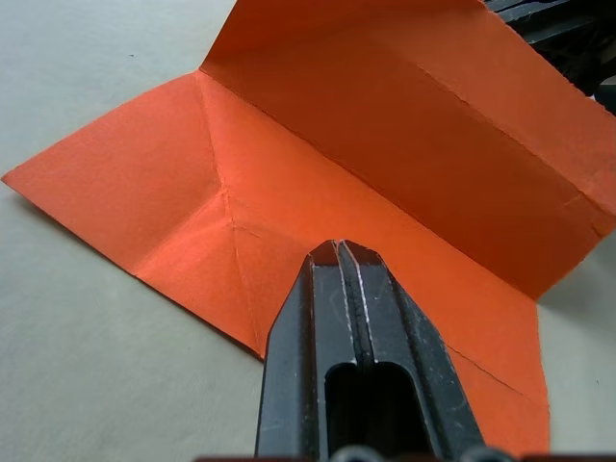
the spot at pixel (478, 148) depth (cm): 11
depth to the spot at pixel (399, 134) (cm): 11
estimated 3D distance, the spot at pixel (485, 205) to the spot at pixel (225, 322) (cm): 9
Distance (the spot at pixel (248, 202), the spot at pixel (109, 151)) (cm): 4
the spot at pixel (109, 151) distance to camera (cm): 9
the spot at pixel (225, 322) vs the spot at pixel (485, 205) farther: spot at pixel (485, 205)
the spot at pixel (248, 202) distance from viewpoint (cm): 10
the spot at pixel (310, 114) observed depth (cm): 11
